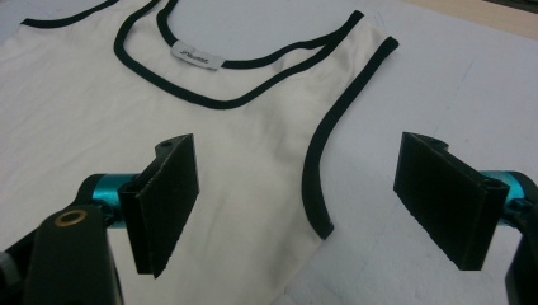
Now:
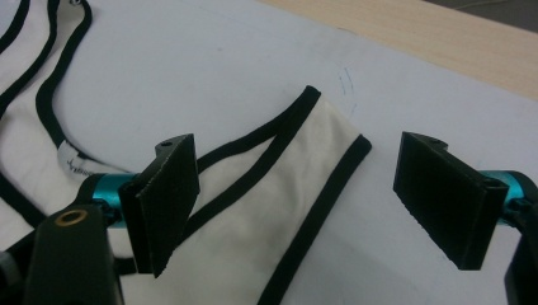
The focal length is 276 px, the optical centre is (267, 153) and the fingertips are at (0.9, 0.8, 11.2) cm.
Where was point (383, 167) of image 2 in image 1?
[402, 66]
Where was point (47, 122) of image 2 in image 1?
[163, 31]
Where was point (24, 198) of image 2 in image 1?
[149, 71]
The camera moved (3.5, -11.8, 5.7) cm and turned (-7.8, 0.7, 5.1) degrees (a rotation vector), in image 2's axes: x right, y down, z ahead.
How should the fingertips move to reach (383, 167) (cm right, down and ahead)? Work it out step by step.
Same point in image 1: (402, 66)
Lens distortion: small
Without the rotation = (402, 66) rotated by (7.8, -0.7, -5.1) degrees = (395, 11)
Disparity in y = 11 − 167 = -156 px
Pixels from centre = 11 − 153 = -142 px
Depth = (focal length × move down − pixels from centre × move ahead) / disparity = (276 × (-11.8) − (-142) × 5.7) / (-156) = (-3256.8 − (-809.4)) / (-156) = -2447.4 / (-156) = 15.7 cm
Right of the camera = (x − centre x) × depth / focal length = (383 − 267) × 15.7 / 276 = 6.6 cm
Down from the camera = (y − centre y) × depth / focal length = (167 − 153) × 15.7 / 276 = 0.8 cm
From the fingertips = (right, down, depth) − fingertips = (6.6, 0.8, 15.7) − (0.9, 0.8, 11.2) = (5.7, 0.0, 4.5) cm
Between the fingers? no
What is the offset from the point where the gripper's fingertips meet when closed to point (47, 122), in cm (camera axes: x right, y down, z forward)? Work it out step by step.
Same point in image 1: (163, 31)
Lens distortion: small
Without the rotation = (163, 31) rotated by (7.8, -0.7, -5.1) degrees = (138, -7)
Disparity in y = -7 − 122 = -129 px
Pixels from centre = -7 − 153 = -160 px
Depth = (focal length × move down − pixels from centre × move ahead) / disparity = (276 × (-11.8) − (-160) × 5.7) / (-129) = (-3256.8 − (-912)) / (-129) = -2344.8 / (-129) = 18.2 cm
Right of the camera ≈ -14.7 cm
Down from the camera ≈ -2.0 cm
From the fingertips = (right, down, depth) − fingertips = (-14.7, -2.0, 18.2) − (0.9, 0.8, 11.2) = (-15.6, -2.8, 7.0) cm
Between the fingers? no
